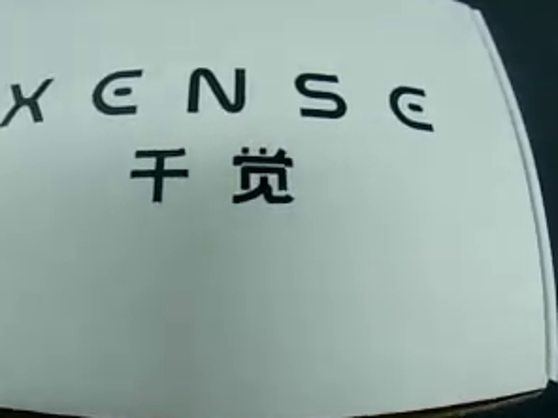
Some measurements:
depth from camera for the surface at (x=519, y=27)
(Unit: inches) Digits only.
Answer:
8.2
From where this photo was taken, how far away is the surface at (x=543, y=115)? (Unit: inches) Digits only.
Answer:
7.2
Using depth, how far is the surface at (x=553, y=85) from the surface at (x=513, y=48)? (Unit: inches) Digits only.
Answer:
1.3
